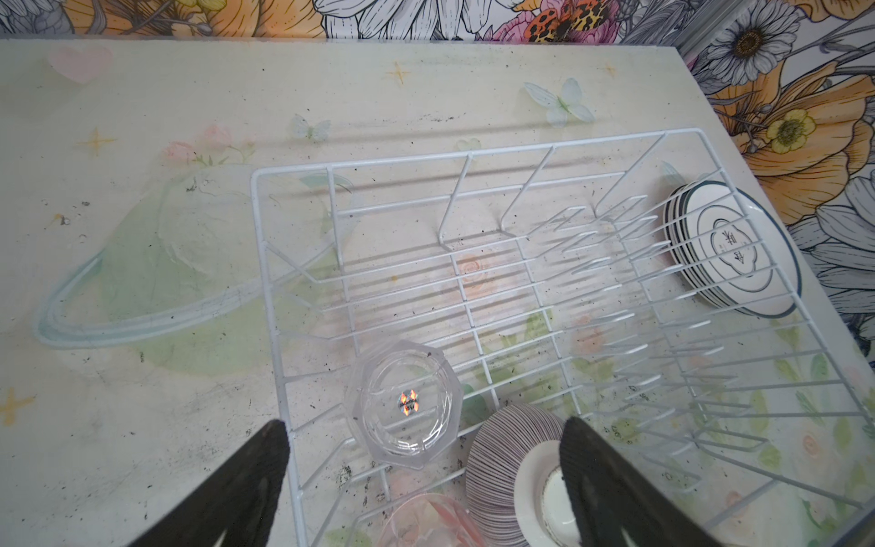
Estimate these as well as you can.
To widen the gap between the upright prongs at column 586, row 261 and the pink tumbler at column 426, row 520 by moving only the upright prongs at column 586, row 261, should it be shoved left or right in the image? Right.
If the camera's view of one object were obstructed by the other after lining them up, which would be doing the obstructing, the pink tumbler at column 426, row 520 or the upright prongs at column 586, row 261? The pink tumbler.
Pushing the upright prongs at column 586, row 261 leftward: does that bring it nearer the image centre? Yes.
